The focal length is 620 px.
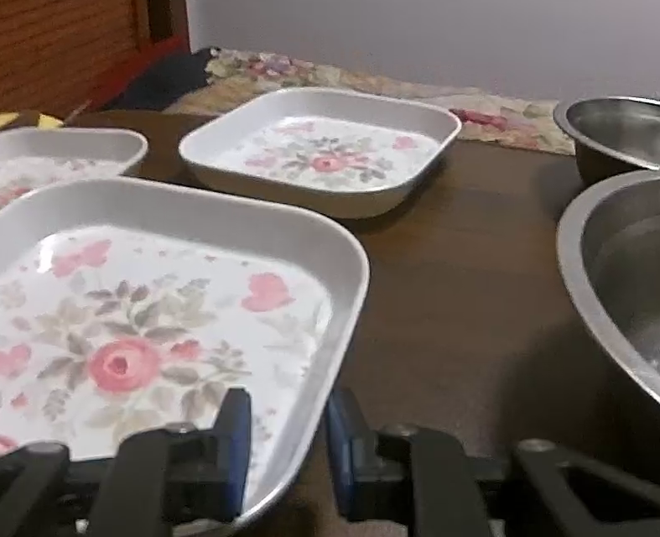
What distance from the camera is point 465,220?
1.073 ft

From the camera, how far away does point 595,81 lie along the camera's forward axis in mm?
1967

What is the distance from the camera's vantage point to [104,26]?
116.9 centimetres

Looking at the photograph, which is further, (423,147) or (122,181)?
(423,147)

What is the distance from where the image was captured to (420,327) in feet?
0.823

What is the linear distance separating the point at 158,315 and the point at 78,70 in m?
1.113

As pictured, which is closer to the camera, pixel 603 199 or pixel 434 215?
pixel 603 199

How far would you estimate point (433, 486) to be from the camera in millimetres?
82

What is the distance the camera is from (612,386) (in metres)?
0.198

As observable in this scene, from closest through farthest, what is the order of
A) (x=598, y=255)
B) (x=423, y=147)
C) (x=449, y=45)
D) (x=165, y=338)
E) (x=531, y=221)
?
(x=165, y=338) < (x=598, y=255) < (x=531, y=221) < (x=423, y=147) < (x=449, y=45)

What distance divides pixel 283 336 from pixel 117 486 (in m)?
0.106

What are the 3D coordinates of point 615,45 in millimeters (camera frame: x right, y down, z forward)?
(987, -753, 1879)

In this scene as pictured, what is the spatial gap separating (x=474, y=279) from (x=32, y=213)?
189 mm

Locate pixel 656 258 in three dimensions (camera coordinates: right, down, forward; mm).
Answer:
(136, -4, 234)

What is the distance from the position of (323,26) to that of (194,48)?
22.49 inches

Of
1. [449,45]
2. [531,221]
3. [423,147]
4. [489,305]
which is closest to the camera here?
[489,305]

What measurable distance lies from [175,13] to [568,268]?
1.405 m

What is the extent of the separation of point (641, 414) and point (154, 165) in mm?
327

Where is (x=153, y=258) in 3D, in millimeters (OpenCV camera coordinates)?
(-61, -4, 211)

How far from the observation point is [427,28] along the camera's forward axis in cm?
207.7

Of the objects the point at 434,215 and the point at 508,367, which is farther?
the point at 434,215

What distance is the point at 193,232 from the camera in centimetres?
21.5

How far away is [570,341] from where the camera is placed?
24.0 centimetres
